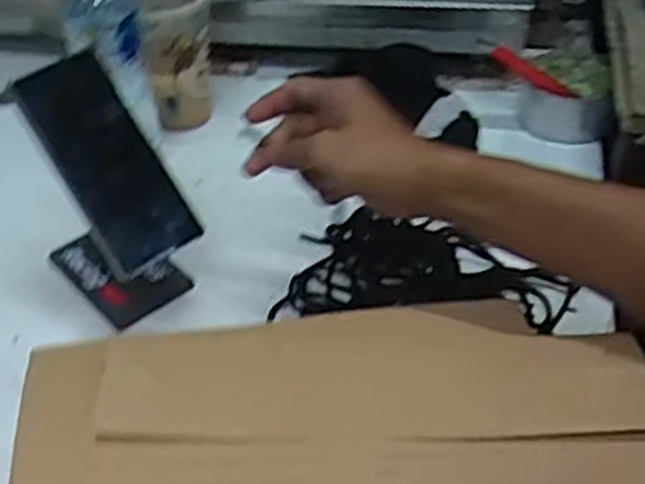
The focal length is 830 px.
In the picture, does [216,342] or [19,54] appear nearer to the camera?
[216,342]

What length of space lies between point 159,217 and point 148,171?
35mm

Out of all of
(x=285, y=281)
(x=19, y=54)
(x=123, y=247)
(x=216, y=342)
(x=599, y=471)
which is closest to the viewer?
(x=599, y=471)

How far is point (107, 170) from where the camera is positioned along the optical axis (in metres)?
0.581

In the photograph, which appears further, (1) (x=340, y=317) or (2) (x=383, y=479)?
(1) (x=340, y=317)

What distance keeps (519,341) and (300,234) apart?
24.4cm

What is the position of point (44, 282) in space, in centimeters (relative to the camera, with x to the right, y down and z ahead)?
(-23.9, 3.5, 68.8)

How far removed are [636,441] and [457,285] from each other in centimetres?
20.8

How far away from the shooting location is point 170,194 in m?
0.605

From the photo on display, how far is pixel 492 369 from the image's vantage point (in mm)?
513

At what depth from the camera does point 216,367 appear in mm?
508

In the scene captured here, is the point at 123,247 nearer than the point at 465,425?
No

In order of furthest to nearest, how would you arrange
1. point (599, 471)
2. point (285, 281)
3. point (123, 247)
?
point (285, 281) > point (123, 247) > point (599, 471)

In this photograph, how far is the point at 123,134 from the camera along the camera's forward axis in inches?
23.38

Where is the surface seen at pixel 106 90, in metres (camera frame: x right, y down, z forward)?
(-0.159, -0.112, 0.598)

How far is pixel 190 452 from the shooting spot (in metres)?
0.471

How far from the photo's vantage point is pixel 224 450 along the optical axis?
47.4cm

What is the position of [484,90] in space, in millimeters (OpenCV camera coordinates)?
(162, -154, 878)

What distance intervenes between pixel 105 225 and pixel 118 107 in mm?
89

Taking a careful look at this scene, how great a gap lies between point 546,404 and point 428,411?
0.219 feet

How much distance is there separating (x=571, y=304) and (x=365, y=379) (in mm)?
217

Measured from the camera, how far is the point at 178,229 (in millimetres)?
602

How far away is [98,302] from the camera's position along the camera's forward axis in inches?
25.93
